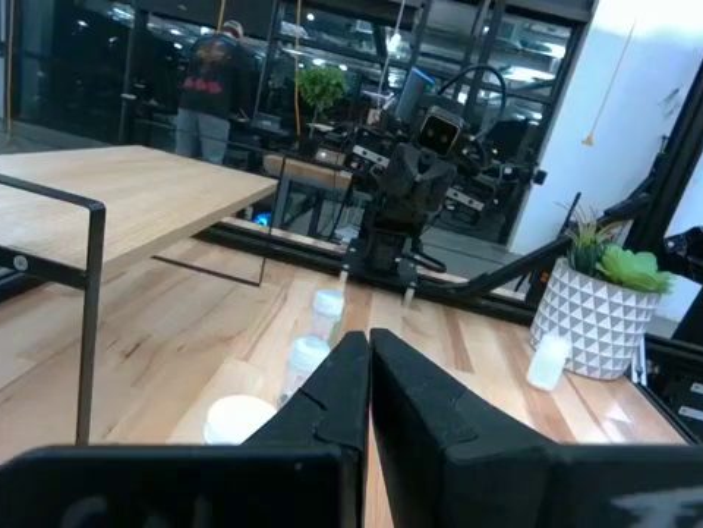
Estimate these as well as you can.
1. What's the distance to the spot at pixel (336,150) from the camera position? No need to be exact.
223 centimetres
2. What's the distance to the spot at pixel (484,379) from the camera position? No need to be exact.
56 centimetres
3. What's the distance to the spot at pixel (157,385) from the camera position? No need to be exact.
38 centimetres
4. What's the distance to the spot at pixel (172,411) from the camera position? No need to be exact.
36 centimetres
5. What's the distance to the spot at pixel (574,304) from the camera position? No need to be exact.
64 centimetres
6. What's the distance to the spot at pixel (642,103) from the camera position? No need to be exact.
406 centimetres
